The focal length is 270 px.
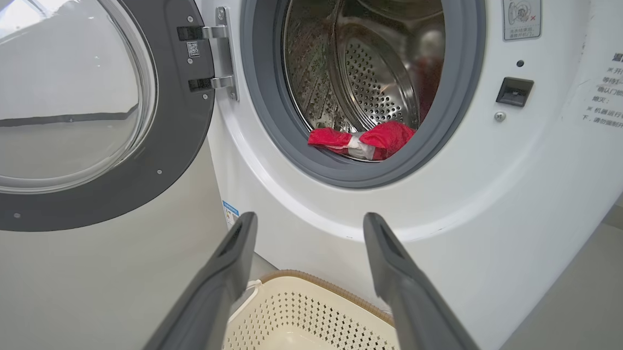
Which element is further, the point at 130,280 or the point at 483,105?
the point at 130,280

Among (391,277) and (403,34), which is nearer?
(391,277)

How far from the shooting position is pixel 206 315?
64mm

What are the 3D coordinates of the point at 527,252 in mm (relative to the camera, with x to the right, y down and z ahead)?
(215, 77, 263)

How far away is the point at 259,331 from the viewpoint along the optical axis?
475mm

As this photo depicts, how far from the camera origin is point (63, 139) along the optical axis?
0.374m

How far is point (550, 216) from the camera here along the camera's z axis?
241 millimetres

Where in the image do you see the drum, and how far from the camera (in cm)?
[372, 73], 72.4 cm

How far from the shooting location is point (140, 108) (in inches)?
16.15

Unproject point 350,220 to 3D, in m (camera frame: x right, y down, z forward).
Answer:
(0.062, 0.073, 0.429)

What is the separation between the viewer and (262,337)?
488mm

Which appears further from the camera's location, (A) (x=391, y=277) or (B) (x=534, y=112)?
(B) (x=534, y=112)

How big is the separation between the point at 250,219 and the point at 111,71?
0.415 meters

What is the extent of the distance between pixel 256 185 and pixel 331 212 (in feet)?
0.575

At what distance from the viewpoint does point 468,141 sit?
0.284 m

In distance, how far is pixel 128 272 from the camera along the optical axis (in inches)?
25.15

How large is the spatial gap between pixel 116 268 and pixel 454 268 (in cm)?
75.6

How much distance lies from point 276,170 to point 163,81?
229 millimetres
